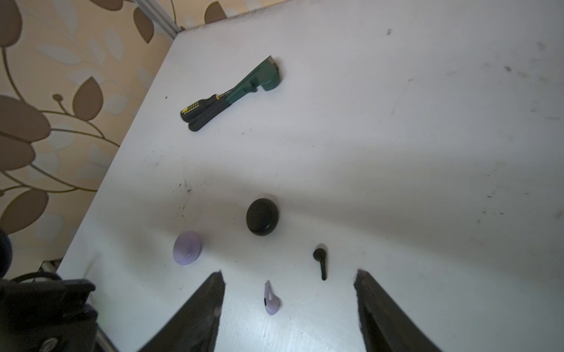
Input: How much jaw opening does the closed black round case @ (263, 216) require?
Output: 4.8 cm
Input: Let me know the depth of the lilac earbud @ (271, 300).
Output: 24.3 cm
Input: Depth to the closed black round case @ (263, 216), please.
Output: 27.3 cm
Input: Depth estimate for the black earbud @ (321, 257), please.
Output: 23.3 cm
